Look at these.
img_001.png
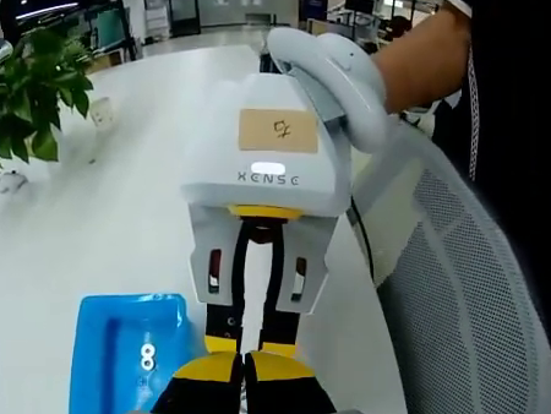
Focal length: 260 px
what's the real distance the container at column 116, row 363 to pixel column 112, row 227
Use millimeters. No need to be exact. 214 mm
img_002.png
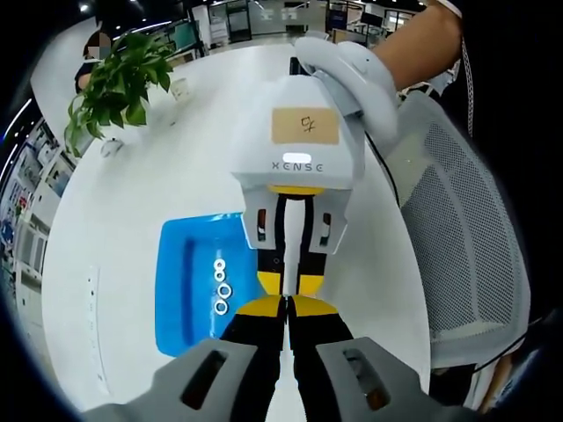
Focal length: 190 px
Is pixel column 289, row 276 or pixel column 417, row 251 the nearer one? pixel column 289, row 276
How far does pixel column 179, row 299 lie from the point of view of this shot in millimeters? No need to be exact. 194 mm
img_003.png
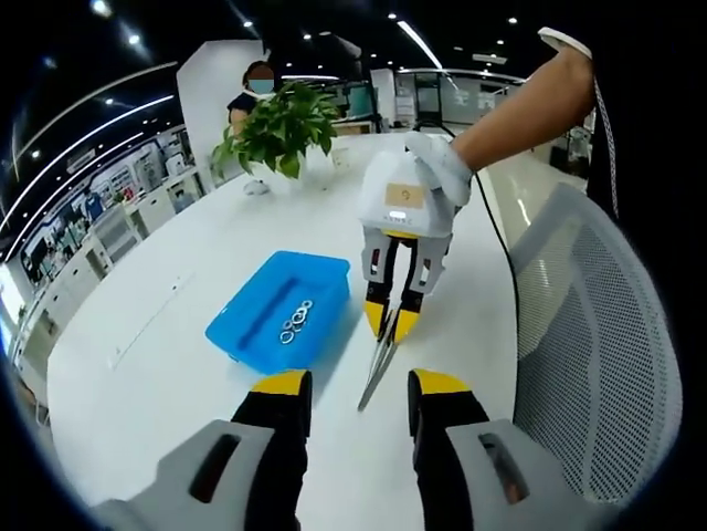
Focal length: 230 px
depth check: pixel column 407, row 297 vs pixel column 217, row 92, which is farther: pixel column 217, row 92
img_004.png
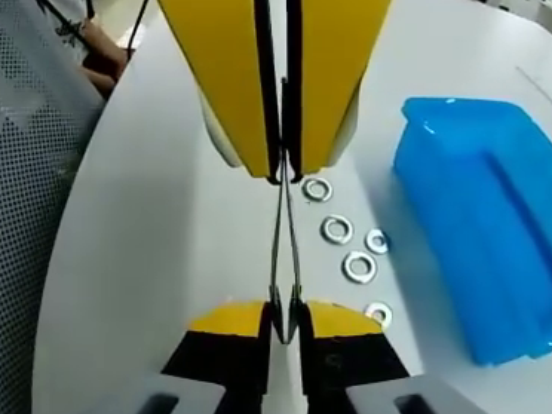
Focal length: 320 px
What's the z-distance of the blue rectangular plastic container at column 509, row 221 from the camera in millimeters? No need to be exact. 183 mm
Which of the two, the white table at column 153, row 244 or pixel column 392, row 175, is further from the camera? pixel column 392, row 175
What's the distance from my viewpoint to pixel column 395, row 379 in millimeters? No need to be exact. 67 mm
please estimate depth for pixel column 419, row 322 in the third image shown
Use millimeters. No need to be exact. 270 mm
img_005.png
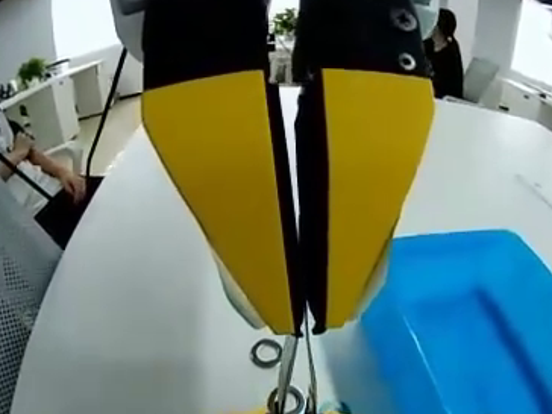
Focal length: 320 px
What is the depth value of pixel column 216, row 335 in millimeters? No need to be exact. 174 mm
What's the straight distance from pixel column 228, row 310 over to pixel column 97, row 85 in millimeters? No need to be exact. 4274 mm
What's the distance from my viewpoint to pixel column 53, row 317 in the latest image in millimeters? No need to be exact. 180 mm
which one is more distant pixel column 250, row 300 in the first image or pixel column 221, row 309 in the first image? pixel column 250, row 300 in the first image
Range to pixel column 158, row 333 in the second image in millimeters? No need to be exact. 137 mm
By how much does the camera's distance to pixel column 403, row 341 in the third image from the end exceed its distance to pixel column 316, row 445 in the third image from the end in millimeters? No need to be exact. 84 mm
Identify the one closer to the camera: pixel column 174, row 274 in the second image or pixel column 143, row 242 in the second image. pixel column 174, row 274 in the second image
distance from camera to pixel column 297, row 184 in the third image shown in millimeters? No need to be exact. 743 mm
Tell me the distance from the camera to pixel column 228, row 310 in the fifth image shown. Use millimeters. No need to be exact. 190 mm
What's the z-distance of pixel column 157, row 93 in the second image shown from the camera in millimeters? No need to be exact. 620 mm
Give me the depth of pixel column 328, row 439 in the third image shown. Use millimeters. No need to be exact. 174 mm
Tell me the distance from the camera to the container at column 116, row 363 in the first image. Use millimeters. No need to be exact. 206 mm
